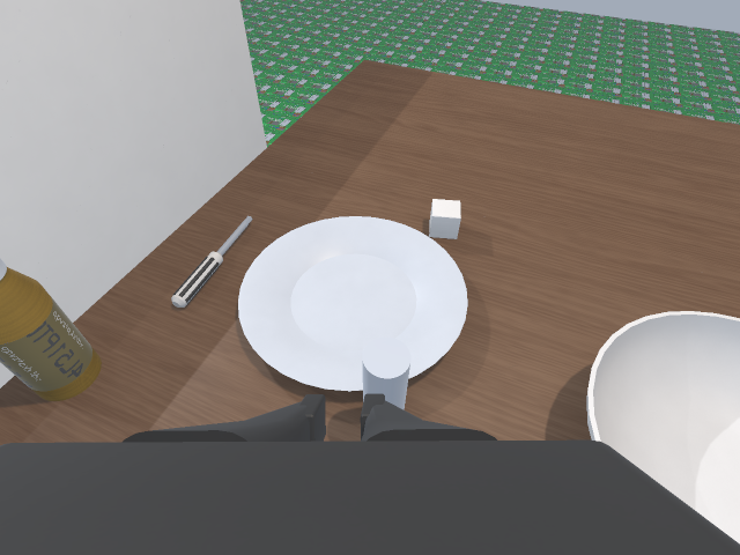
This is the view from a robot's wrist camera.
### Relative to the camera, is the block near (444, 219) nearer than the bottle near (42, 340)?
No.

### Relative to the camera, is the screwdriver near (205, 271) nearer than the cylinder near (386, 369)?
No.

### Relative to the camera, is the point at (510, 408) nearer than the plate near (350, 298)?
Yes.

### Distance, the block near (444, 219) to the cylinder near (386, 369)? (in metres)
~0.215 m

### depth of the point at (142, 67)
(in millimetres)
Roughly 627 mm from the viewpoint.

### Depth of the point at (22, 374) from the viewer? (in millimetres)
It's about 284 mm away.

